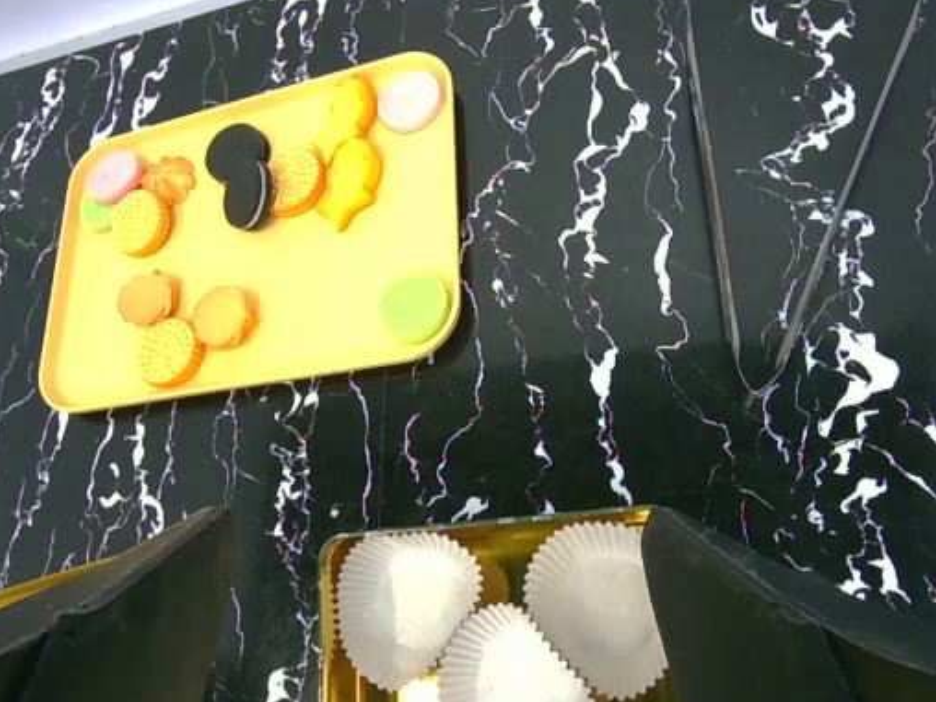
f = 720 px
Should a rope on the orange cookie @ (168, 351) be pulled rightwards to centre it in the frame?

yes

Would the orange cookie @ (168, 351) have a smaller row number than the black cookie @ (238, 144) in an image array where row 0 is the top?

no

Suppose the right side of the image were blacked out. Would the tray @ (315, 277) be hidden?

no

